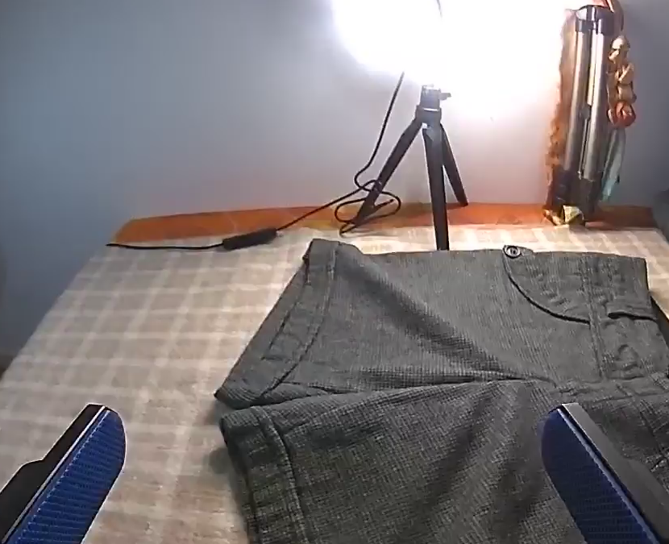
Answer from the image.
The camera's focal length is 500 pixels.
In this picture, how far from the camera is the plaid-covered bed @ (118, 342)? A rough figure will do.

47 cm

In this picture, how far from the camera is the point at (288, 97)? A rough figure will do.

64 cm

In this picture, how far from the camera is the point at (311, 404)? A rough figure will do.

35 cm

